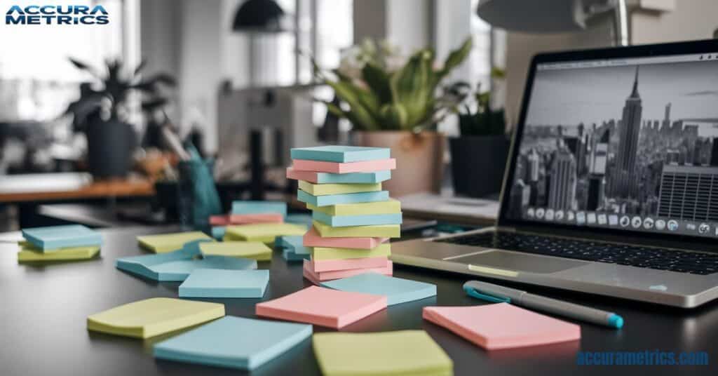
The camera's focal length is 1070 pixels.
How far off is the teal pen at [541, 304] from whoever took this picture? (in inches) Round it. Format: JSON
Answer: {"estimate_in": 30}
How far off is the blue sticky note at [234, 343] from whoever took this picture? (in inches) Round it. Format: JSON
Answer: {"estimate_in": 27}
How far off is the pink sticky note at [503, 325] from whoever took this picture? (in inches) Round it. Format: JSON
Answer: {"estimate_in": 28}
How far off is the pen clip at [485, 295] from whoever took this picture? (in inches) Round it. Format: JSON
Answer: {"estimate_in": 32}
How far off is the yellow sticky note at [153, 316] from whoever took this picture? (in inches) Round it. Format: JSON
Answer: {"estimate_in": 29}
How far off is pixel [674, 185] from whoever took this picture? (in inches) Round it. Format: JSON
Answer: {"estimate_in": 39}
